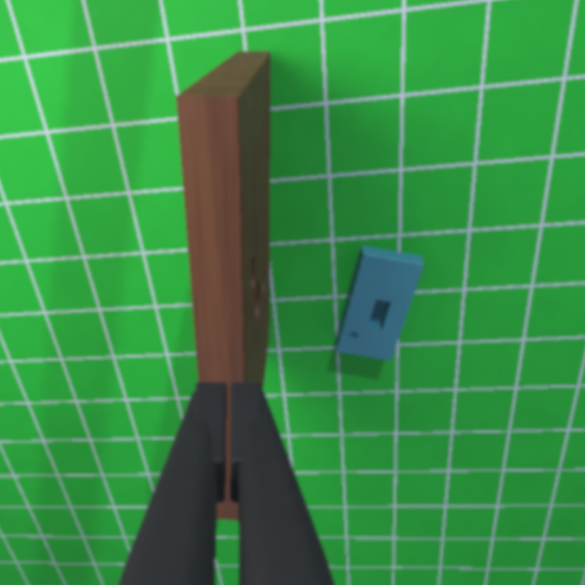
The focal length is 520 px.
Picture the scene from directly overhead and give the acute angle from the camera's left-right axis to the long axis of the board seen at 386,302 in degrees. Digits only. 80
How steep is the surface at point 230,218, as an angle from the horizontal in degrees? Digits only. 0
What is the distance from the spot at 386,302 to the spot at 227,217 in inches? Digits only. 8.9
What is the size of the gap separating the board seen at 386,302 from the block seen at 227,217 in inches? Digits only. 2.0
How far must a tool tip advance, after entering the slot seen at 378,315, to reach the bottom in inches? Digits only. 0.4
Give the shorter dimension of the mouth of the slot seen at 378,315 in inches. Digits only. 0.4
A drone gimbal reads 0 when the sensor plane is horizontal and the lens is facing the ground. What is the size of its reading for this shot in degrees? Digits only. 29
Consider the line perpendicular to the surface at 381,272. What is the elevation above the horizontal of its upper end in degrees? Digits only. 90
